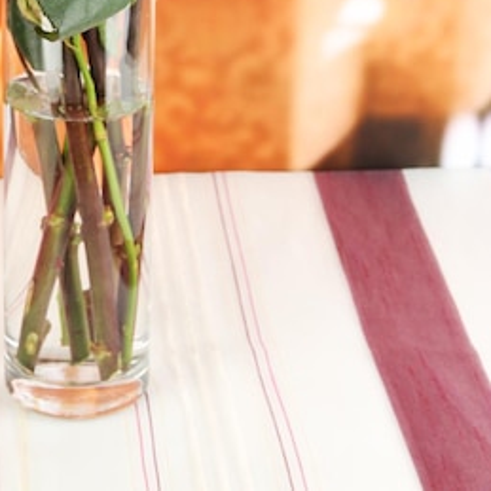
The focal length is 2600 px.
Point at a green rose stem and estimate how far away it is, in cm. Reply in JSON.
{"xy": [101, 224], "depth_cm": 119.2}
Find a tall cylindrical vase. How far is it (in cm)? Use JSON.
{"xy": [80, 207], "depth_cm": 118.9}
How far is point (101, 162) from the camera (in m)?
1.186
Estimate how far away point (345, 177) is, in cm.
146.7
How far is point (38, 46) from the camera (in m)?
1.177
